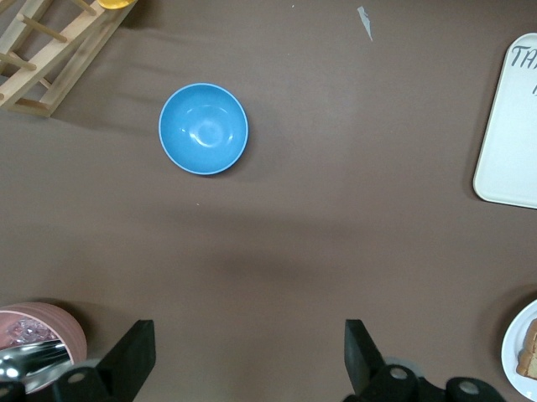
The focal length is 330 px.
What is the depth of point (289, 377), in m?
0.60
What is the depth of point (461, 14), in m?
0.50
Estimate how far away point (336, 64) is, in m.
0.51
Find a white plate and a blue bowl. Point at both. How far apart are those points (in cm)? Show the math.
White plate: at (513, 341), depth: about 57.0 cm
Blue bowl: at (202, 123), depth: about 51.8 cm
Difference in the image plane: about 65.4 cm
Depth difference = 57.0 - 51.8 = 5.2 cm
Distance = sqrt(difference in the image plane^2 + depth difference^2) = sqrt(65.4^2 + 5.2^2) = 65.6 cm
